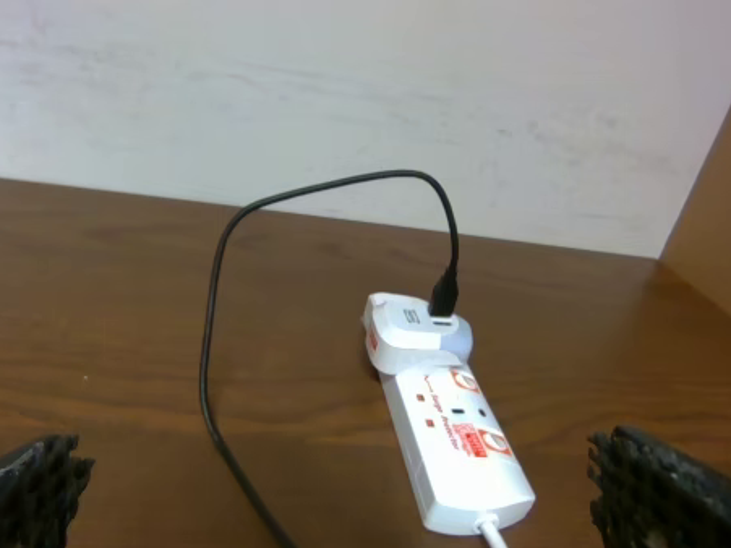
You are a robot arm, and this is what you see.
Query: To grasp the white plug at (472, 492), what opening width is needed? Round it.
Result: 0.06 m
Query: What depth does the camera see the white plug at (472, 492) at? Round it.
Result: 0.27 m
